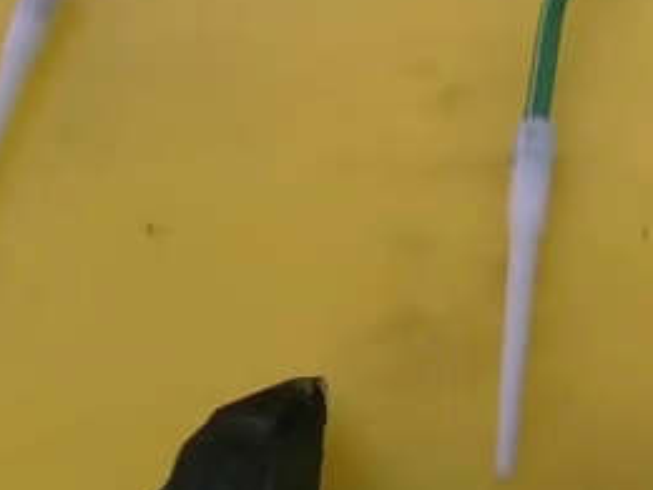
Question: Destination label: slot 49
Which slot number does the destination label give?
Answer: Slot 49

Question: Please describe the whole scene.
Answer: A plain yellow surface with a few small dark marks fills most of the view. On the right is a slim item with a green upper part and a long, tapering white lower part, and part of another pale, slim item shows at the top left. A dark, pointed shape, probably a gripper finger, comes in from the bottom edge.

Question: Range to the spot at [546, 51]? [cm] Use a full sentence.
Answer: The z-distance from the camera to the spot at [546, 51] is 12.8 cm.

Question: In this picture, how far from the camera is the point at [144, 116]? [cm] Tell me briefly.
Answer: The scene depth at the point at [144, 116] is 12.9 cm.

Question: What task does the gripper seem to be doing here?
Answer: It may be moving near some slim items to handle them, but nothing is being held in view, so the exact task is unclear.

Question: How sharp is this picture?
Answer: It is rather soft and blurry, with little fine detail.

